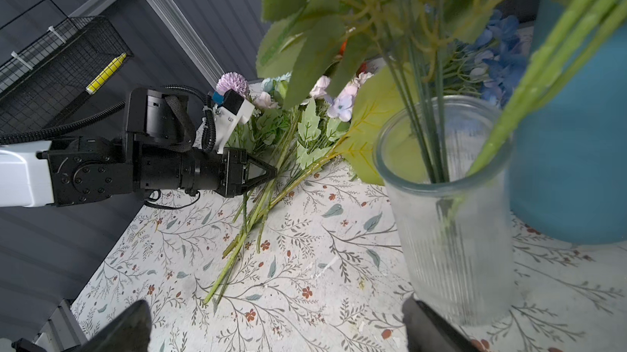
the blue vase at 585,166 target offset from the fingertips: 21.4cm right, then 0.8cm up, then 9.6cm forward
